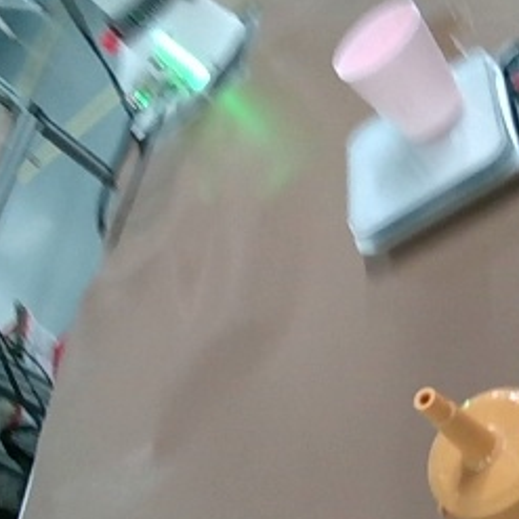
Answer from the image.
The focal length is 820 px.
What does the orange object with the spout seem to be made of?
Glazed ceramic or shiny plastic
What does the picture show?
A blurry, tilted view of a brown tabletop with a pink cup on a pale flat device, an orange spouted object, and equipment with a glowing green light.
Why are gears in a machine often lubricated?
Lubrication reduces friction and wear between the gear teeth.
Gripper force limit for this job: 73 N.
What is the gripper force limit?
The gripper force limit is 73 N.
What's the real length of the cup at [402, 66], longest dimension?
112 mm
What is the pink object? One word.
Cup
